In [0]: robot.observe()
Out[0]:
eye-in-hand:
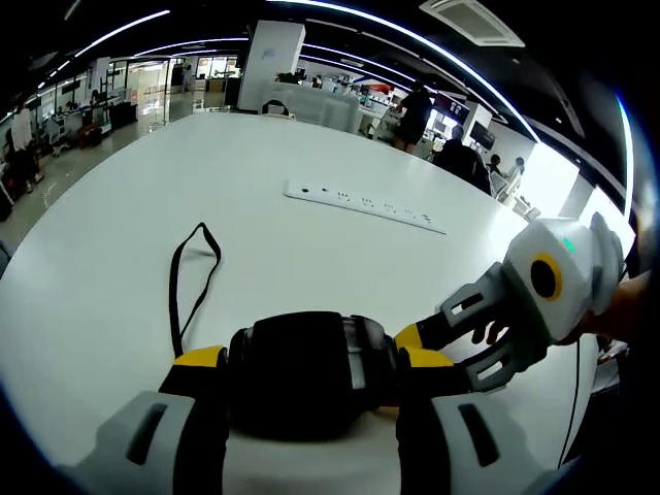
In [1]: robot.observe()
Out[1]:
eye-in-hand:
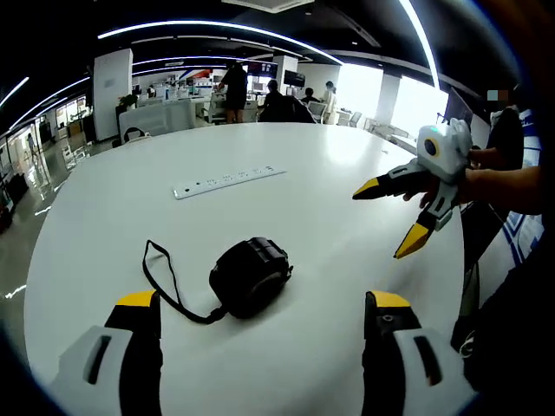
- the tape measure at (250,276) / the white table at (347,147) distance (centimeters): 92.1
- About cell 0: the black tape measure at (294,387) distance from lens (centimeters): 6.2
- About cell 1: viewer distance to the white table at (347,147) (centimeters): 87.5
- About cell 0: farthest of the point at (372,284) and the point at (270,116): point at (270,116)
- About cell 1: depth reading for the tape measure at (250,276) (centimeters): 15.8
